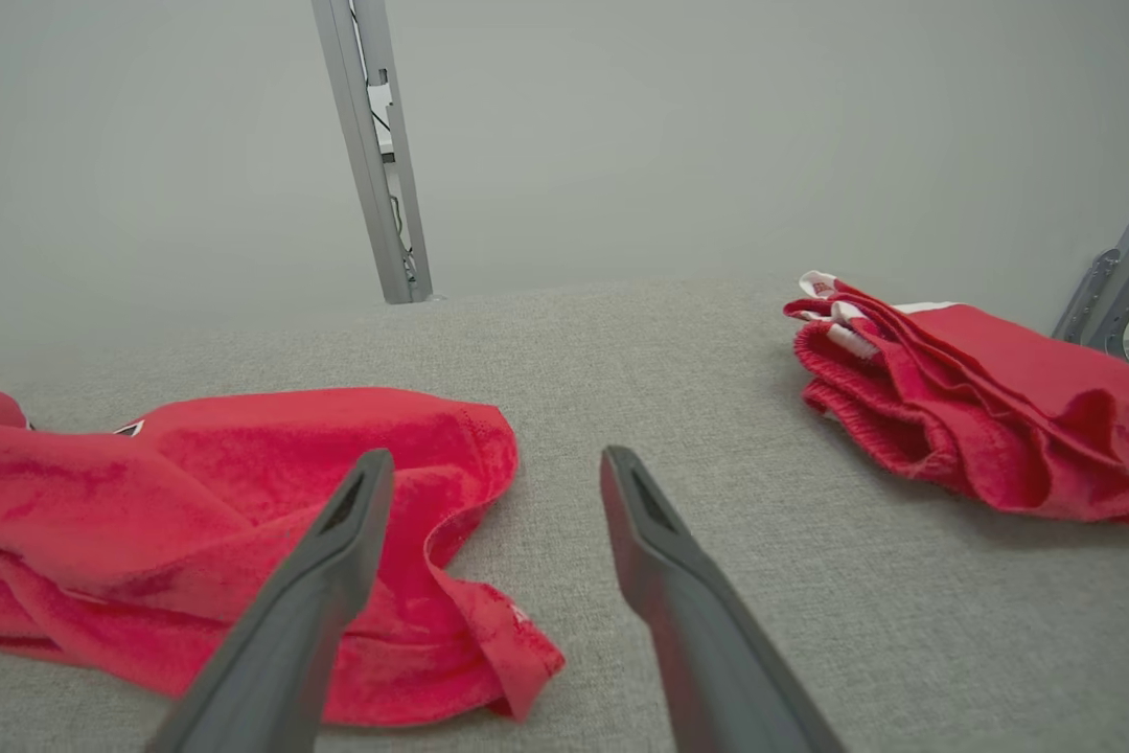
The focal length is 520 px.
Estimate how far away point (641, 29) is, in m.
0.53
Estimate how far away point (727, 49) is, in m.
0.54
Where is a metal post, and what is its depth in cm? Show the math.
Location: (375, 156)
Endpoints: (348, 154), (407, 142)
Size in the image = sqrt((407 - 348)**2 + (154 - 142)**2) = 60 px
True size ~ 6.9 cm
Distance = focal length * true size / size in the image = 520 * 6.9 / 60 = 59.8 cm
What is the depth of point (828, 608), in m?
0.17
